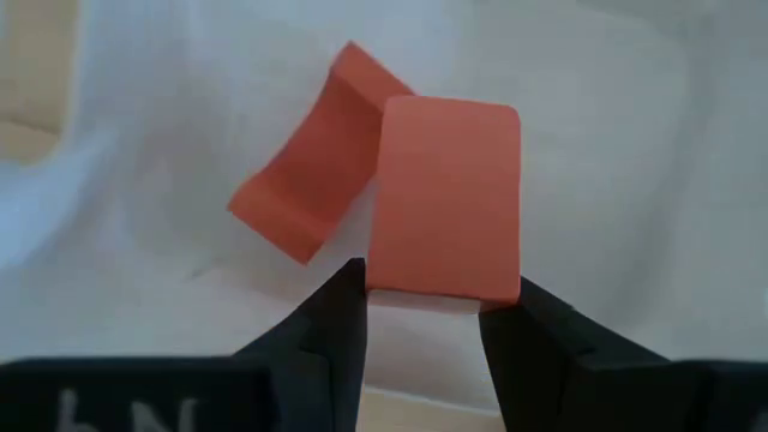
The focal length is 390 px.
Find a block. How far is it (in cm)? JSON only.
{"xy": [292, 202], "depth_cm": 13.0}
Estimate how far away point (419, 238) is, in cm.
8.1
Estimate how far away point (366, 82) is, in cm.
12.4
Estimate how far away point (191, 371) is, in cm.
3.4
